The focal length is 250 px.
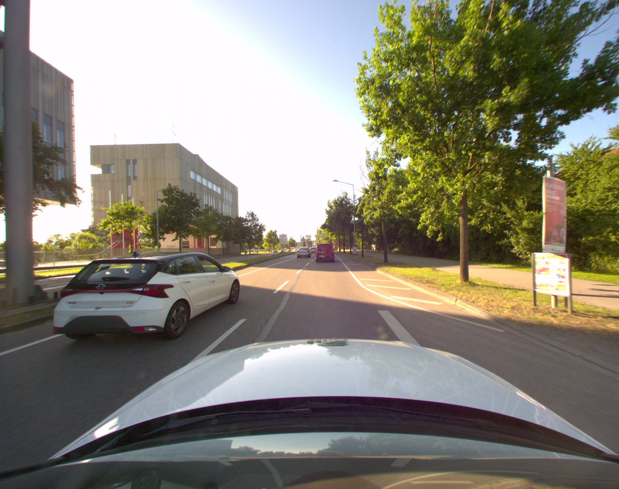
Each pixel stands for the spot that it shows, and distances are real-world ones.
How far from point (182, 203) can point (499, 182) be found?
38493 mm

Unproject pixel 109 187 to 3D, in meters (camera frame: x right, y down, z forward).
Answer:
(-40.10, -11.27, 53.23)

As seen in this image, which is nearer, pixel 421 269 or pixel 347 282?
pixel 347 282

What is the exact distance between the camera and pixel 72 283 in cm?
342

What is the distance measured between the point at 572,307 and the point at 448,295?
251cm

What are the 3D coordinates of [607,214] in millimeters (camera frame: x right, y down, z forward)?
(16191, -1592, 12708)

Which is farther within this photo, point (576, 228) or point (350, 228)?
point (350, 228)

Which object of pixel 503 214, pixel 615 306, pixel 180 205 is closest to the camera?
pixel 615 306

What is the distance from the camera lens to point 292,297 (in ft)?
25.2

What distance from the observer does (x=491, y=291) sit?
7.15m

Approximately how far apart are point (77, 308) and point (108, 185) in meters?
63.8

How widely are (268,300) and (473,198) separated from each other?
8437mm

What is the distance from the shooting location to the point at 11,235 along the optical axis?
19.1ft

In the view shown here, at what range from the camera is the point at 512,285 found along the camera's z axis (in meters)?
8.19

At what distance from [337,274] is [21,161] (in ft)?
36.7

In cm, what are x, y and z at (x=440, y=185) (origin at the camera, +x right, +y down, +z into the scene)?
(546, -242, 1016)

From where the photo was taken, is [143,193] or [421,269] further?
[143,193]

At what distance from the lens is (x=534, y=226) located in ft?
46.4

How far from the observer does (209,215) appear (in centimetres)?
4578

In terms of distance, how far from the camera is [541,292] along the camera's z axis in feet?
17.5

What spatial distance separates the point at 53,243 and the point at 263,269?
49.4 meters

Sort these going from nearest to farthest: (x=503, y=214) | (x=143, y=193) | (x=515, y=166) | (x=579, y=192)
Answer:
1. (x=515, y=166)
2. (x=503, y=214)
3. (x=579, y=192)
4. (x=143, y=193)

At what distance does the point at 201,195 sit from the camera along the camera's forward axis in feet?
206
